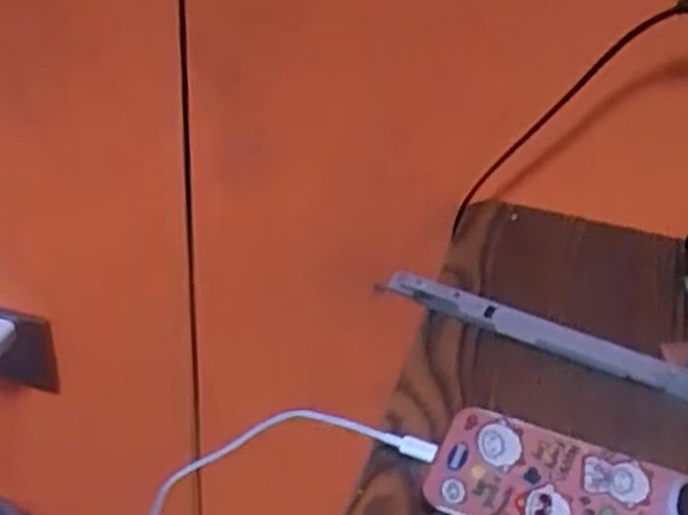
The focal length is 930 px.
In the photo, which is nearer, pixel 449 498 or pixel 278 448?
pixel 449 498

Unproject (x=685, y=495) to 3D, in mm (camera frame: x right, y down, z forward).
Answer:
(160, 111, 427)

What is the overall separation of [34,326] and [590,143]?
585 mm

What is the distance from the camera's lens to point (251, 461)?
1093mm

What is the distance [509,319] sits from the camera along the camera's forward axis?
53.7 centimetres

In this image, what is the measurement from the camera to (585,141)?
0.602m

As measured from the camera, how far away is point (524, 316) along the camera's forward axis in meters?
0.537

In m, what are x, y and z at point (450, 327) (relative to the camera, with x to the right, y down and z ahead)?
(0.061, 0.040, 0.528)

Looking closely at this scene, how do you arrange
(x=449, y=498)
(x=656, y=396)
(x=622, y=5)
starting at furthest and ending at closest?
(x=622, y=5), (x=656, y=396), (x=449, y=498)

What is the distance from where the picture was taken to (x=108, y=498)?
42.45 inches

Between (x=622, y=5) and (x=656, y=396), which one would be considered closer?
(x=656, y=396)

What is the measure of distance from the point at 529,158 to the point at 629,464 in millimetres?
242

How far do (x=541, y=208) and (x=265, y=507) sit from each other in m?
0.628

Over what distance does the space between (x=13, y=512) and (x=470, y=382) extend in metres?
0.752

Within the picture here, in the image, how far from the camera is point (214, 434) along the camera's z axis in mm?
1046

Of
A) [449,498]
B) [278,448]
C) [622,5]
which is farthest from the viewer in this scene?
[278,448]

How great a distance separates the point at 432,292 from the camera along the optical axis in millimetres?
550

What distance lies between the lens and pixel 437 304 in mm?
546

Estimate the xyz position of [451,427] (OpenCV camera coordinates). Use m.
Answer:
(0.053, 0.084, 0.457)

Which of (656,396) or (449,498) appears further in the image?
(656,396)

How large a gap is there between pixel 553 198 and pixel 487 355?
0.177 metres

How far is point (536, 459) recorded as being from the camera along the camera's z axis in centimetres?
44.0

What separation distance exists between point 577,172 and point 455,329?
0.167 meters
